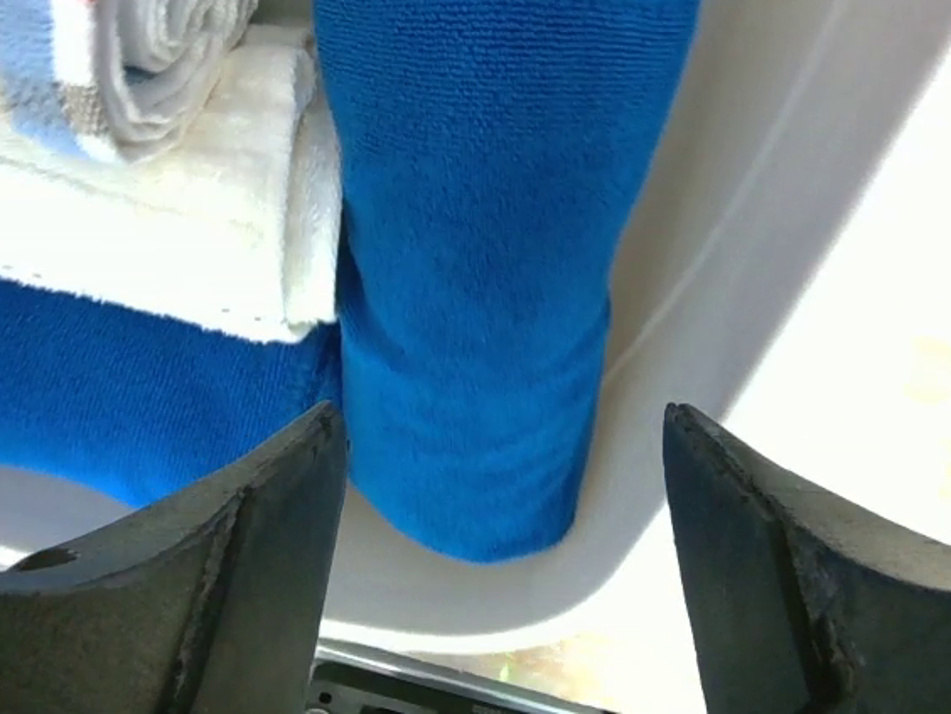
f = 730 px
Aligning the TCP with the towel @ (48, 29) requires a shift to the left.
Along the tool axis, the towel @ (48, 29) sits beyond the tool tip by 0.031m.
